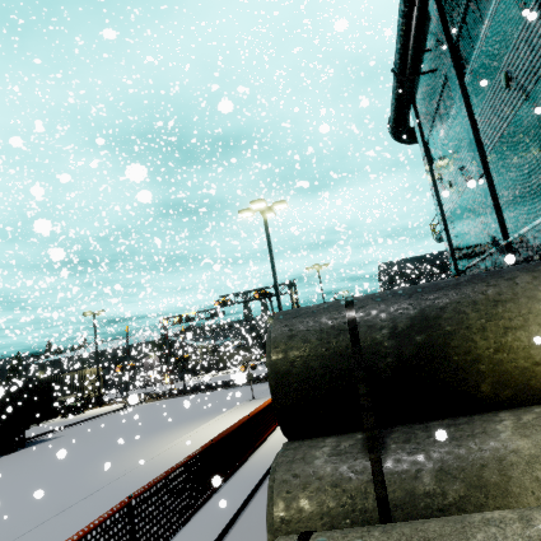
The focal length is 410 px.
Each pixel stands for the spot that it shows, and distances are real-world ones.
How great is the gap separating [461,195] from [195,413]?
20714 millimetres

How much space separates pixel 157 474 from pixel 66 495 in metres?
3.12

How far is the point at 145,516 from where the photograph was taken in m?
7.28

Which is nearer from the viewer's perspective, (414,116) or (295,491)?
(295,491)

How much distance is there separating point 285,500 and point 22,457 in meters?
23.5

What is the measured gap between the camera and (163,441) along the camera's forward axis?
19385 millimetres

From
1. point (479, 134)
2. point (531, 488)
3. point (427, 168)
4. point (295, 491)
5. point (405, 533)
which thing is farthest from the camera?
point (427, 168)

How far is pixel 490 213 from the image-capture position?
1330cm

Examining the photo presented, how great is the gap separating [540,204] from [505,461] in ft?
27.8

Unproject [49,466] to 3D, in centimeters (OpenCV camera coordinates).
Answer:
(-941, 839, 1876)

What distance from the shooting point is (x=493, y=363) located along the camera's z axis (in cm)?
492

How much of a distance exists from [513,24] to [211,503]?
1329 centimetres

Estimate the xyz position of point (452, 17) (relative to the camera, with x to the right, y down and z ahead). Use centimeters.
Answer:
(643, -890, 1348)

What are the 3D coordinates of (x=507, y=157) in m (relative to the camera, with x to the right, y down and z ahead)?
(7.10, -3.40, 11.48)

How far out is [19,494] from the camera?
1474 centimetres

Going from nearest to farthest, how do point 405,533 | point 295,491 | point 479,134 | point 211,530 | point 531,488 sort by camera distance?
point 405,533 < point 531,488 < point 295,491 < point 211,530 < point 479,134

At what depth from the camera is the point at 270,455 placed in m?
12.1

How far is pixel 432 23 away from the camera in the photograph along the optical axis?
15.9 meters

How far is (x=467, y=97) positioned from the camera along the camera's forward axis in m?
13.5

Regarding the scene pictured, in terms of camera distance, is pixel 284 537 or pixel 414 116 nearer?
pixel 284 537

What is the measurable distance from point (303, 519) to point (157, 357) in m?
80.5

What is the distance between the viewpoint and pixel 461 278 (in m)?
5.77

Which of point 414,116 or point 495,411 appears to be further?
point 414,116
